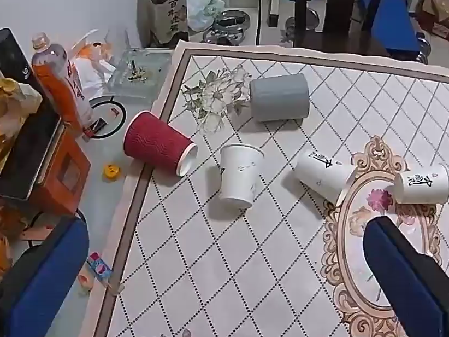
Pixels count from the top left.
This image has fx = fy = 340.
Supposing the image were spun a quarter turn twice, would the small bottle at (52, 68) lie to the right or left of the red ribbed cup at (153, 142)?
Right

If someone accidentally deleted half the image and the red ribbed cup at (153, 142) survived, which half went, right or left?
Right

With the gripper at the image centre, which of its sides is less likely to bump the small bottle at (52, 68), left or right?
Right

